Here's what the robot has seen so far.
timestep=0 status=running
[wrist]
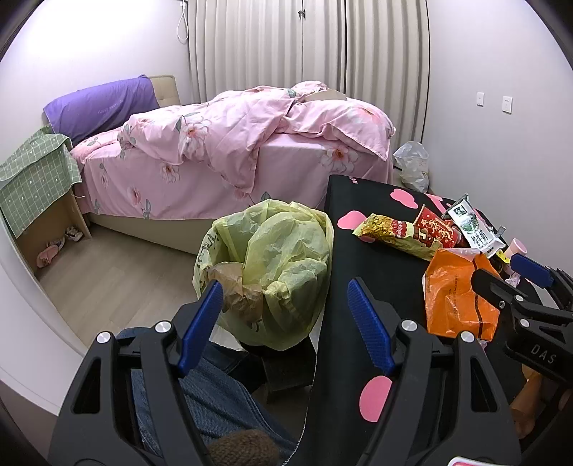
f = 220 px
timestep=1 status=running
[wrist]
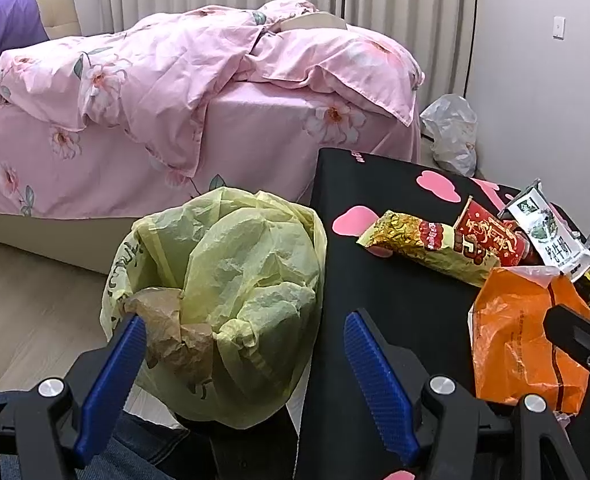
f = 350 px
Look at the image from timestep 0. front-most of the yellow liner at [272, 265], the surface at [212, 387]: The surface at [212, 387]
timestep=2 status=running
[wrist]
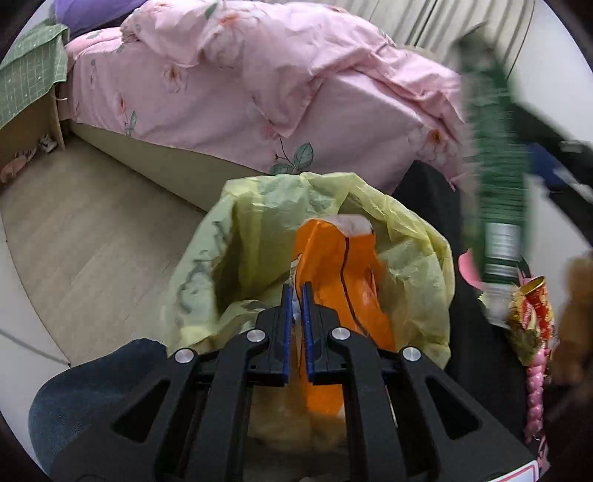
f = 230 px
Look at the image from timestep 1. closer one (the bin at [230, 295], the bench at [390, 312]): The bench
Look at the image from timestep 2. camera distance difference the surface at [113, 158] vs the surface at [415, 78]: 472 mm
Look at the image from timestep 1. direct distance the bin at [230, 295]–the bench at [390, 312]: 152 mm
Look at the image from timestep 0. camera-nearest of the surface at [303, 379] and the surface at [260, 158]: The surface at [303, 379]
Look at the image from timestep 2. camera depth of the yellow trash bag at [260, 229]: 181 mm
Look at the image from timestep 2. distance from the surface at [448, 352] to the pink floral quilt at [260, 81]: 425 mm
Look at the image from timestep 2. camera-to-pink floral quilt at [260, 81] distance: 307 mm
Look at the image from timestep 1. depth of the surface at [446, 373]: 245 mm
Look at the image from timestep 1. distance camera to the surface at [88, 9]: 1894 mm
